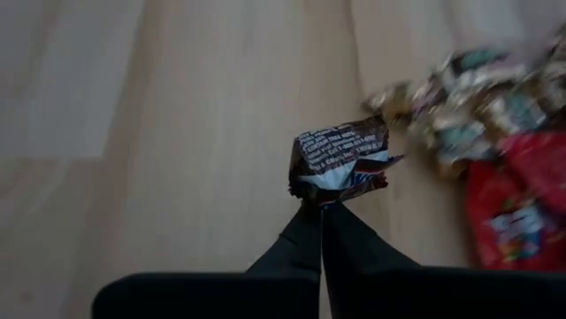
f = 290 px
the spot at (405, 93) farther than the spot at (58, 175) by: 2.5 cm
the spot at (255, 229) farther than the spot at (378, 260) by: 7.2 cm
the spot at (215, 113) depth from viewpoint: 15.6 cm
depth at the spot at (60, 28): 16.8 cm
d(the spot at (378, 260), the spot at (405, 93)): 12.3 cm
the spot at (371, 112) distance from viewpoint: 16.6 cm
distance from the spot at (371, 112) to the spot at (60, 28): 19.0 cm
